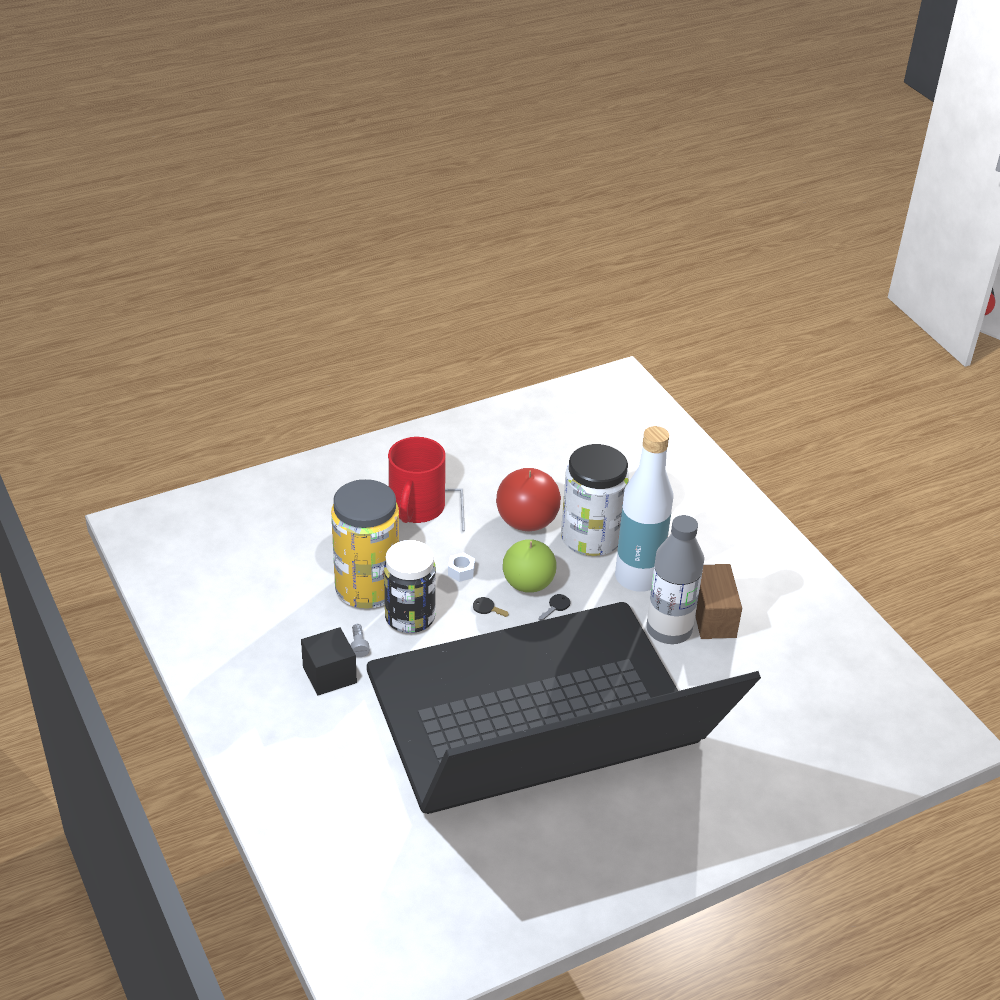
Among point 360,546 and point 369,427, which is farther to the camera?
point 369,427

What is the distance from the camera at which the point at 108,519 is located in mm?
2046

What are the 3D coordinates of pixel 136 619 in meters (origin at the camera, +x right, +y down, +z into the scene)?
(-0.442, 0.145, 1.914)

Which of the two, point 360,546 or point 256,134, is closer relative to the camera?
point 360,546

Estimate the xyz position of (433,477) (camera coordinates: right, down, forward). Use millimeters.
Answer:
(-85, -29, 2019)

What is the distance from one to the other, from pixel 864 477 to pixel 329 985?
188.9 cm

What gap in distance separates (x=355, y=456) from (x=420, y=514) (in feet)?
0.533

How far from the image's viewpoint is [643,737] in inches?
66.70

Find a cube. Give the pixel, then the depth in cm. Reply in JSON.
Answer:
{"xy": [329, 661], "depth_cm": 180.7}

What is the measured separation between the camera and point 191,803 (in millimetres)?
2479

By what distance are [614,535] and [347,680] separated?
401 millimetres

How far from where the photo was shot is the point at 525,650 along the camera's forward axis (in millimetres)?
1881

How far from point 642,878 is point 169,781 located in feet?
3.576

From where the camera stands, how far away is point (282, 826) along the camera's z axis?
1692 mm

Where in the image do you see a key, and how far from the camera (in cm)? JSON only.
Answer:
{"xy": [487, 607], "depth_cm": 194.5}

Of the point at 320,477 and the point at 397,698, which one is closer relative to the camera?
the point at 397,698

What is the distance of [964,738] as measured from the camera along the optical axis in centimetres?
181.6

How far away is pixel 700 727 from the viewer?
1734mm

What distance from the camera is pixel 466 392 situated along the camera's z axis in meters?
3.294
